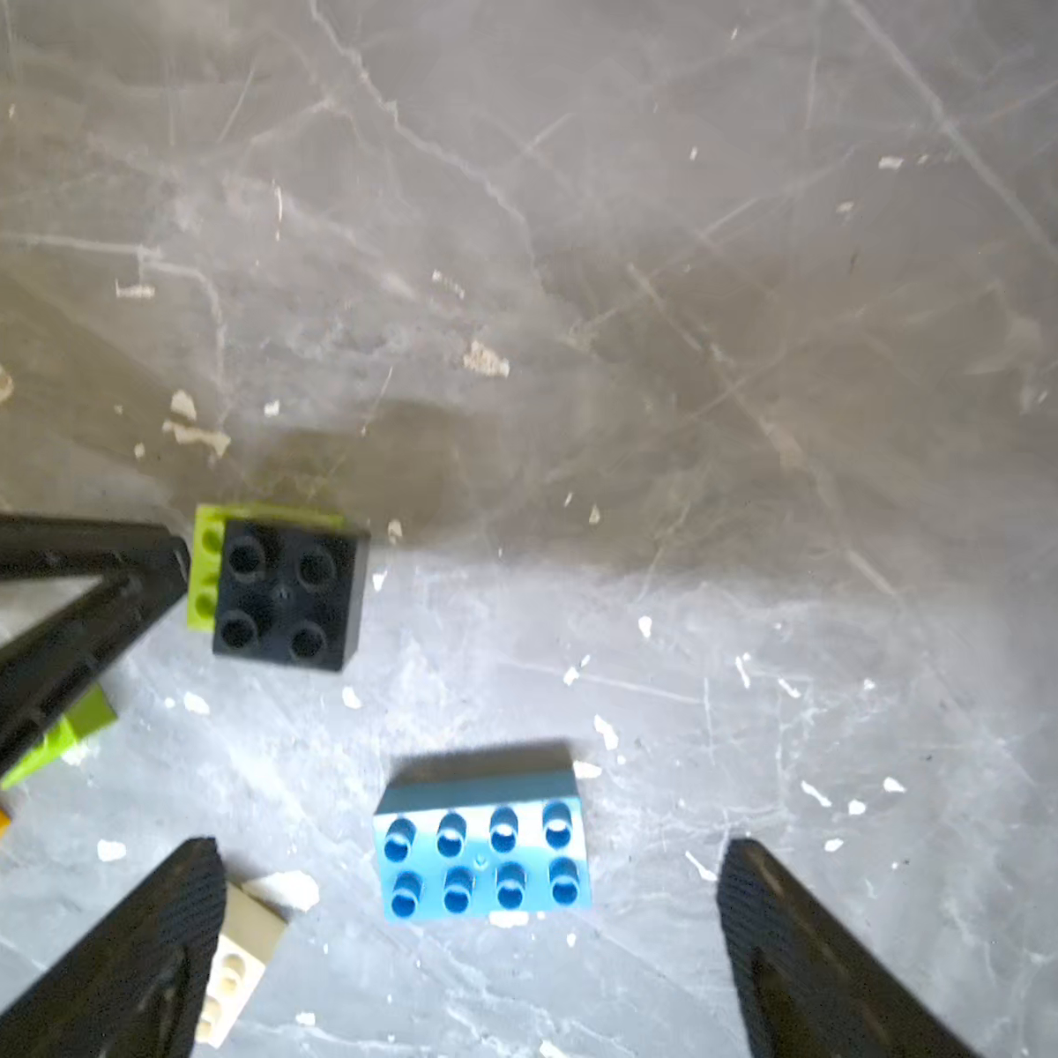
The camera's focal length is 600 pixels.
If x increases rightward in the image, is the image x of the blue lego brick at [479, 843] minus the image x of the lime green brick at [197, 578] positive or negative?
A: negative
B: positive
B: positive

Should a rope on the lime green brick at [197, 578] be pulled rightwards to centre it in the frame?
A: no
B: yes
B: yes

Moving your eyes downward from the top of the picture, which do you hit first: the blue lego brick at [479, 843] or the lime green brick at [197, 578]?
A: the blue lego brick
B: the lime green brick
B: the lime green brick

